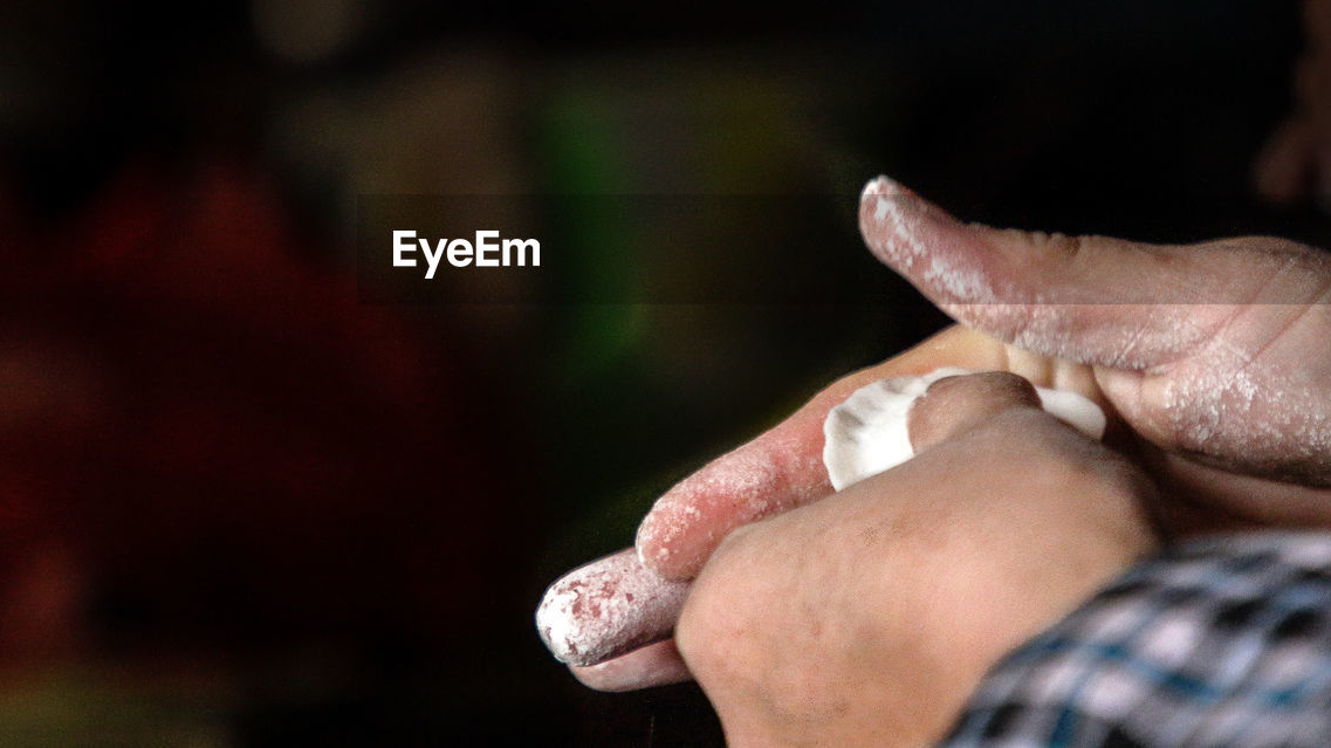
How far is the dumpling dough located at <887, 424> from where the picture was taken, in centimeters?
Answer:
36.2cm or so.
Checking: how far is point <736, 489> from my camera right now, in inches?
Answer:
About 14.6in from the camera.
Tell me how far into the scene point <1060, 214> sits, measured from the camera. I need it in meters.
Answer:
Roughly 0.374m.
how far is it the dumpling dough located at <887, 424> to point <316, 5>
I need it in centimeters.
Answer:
approx 14.9cm
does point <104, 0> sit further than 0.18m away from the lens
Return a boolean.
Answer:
true
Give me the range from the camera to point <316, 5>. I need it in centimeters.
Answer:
Its depth is about 37.0cm.
